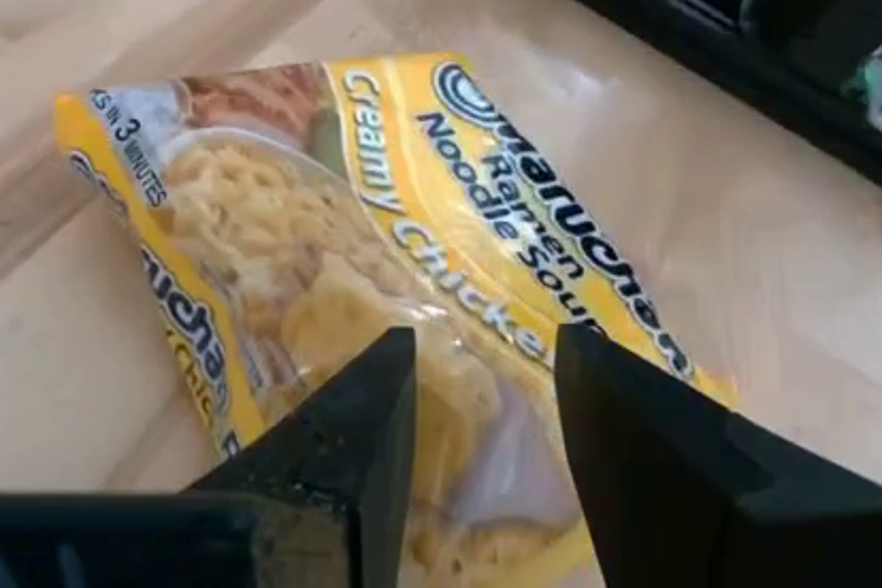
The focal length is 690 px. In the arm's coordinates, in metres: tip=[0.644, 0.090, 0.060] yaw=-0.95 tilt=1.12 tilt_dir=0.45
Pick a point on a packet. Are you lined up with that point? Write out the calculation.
Packet: at (344, 207)
Where the gripper would land, going straight down: (446, 395)
Offset right in the image ≈ -0.021 m
Offset up in the image ≈ 0.039 m
Image right, in the arm's axes = (cos(yaw), sin(yaw)) = (cos(-0.95), sin(-0.95)) = (0.582, -0.813)
Image up, in the arm's axes = (-sin(yaw), cos(yaw)) = (0.813, 0.582)
Move = offset right * image right + offset up * image up = -0.021 * (0.582, -0.813) + 0.039 * (0.813, 0.582) = (0.019, 0.040) m
New position = tip + move = (0.644, 0.090) + (0.019, 0.040) = (0.663, 0.130) m
Distance to move = sqrt(0.019^2 + 0.040^2) = 0.044 m
Lined up (within 0.02 m)? 0.044 >= 0.02, so no
